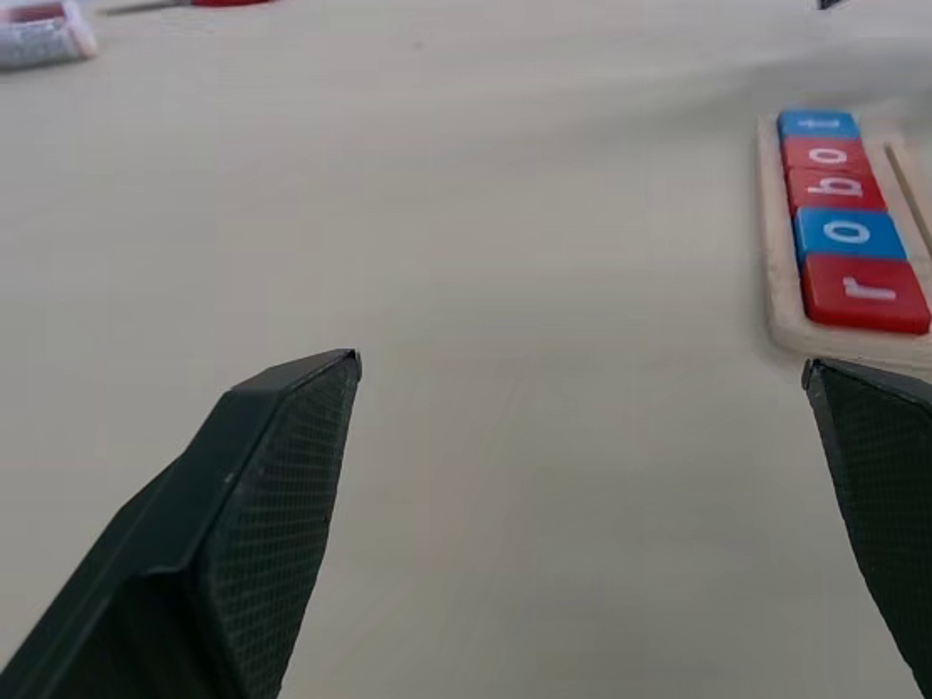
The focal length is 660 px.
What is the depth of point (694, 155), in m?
0.310
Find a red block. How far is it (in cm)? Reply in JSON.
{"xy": [850, 290], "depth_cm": 20.9}
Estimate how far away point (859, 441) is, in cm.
8.8
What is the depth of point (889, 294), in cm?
20.7
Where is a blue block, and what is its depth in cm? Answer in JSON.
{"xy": [847, 232], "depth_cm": 23.3}
